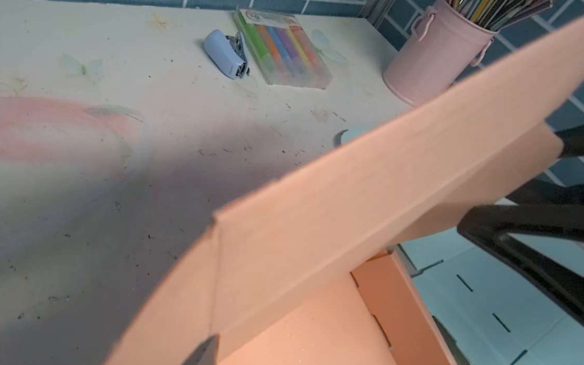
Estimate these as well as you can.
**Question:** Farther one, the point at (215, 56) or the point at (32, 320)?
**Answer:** the point at (215, 56)

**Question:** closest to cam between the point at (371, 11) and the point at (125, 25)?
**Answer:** the point at (125, 25)

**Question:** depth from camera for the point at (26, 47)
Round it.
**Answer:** 33cm

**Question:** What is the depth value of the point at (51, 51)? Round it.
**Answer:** 34cm

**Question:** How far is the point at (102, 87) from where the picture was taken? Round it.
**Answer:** 35cm

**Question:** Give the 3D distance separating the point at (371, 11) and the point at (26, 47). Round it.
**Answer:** 69cm

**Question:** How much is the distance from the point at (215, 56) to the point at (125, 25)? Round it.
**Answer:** 12cm

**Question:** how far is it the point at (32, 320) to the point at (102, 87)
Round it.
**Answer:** 24cm

